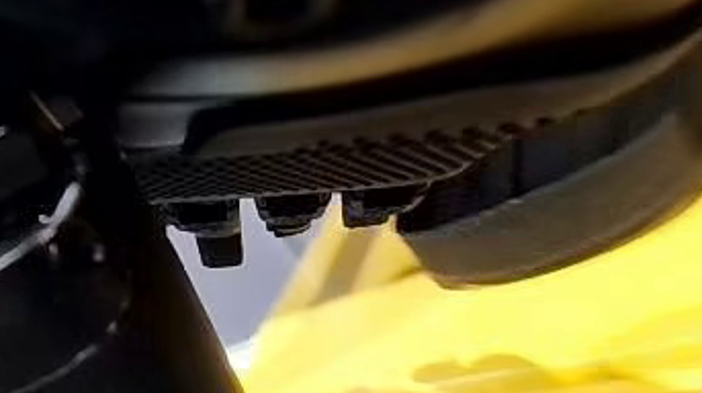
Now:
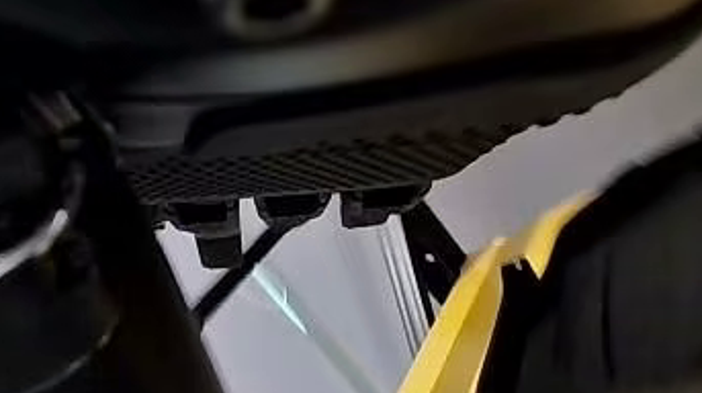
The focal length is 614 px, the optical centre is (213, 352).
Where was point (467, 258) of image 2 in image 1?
hidden
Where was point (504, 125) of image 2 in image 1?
on the gripper
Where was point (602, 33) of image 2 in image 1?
on the gripper
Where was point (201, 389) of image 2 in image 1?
on the gripper
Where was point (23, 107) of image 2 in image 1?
on the gripper
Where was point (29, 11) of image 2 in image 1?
on the gripper
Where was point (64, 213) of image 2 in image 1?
on the gripper
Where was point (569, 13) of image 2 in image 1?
on the gripper
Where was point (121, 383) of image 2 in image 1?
on the gripper
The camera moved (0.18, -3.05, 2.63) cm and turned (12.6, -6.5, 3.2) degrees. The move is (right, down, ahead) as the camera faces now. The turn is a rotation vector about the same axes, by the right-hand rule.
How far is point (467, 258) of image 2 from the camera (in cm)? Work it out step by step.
In image 1: hidden, so can't triangulate
Depth by eye ~ 62.3 cm
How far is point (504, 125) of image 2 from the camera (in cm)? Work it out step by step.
In image 1: it moves with the camera, so can't triangulate
Depth by eye ~ 6.6 cm
